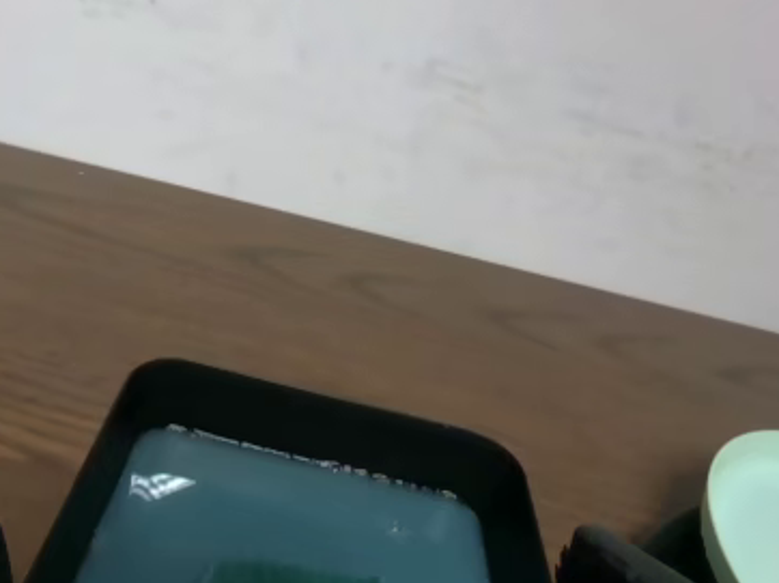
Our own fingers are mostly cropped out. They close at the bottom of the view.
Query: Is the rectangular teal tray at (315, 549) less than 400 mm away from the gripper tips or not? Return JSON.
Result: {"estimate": true}
